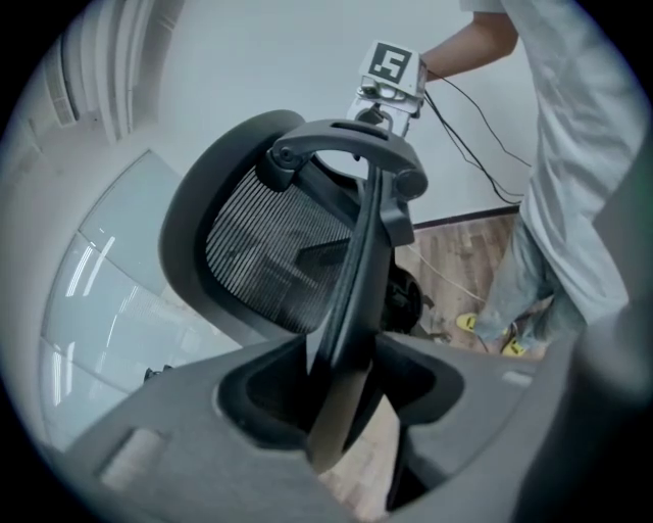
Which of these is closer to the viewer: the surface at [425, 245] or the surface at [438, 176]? surface at [438, 176]
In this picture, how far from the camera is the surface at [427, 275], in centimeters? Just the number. 97.5
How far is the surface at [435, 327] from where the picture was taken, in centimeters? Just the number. 77.6
